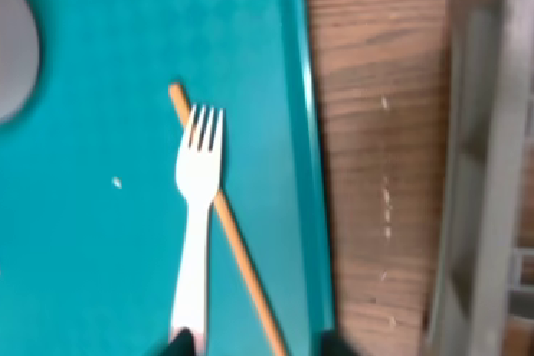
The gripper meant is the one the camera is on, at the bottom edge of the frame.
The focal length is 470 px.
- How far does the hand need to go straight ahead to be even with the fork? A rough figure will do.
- 181 mm
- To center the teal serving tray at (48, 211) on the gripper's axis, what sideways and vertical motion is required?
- left by 141 mm, down by 77 mm
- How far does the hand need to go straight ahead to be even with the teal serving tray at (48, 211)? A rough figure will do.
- 203 mm
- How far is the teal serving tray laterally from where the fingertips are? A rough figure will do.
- left by 141 mm
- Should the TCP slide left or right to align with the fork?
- left
